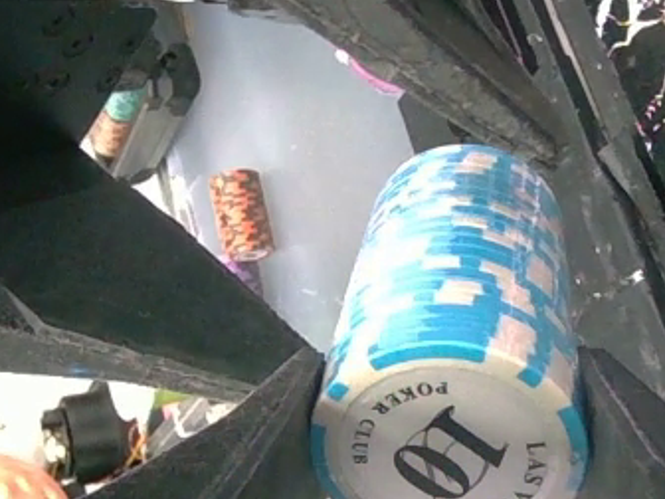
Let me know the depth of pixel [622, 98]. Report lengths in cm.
35.4 centimeters.

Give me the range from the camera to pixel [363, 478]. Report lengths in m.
0.126 meters.

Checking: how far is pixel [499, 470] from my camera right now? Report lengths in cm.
12.0 centimeters.

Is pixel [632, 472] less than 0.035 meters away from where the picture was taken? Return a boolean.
False

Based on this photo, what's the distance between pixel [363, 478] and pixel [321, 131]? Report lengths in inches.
19.7 inches.

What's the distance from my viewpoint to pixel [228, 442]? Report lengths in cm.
10.0 centimeters.

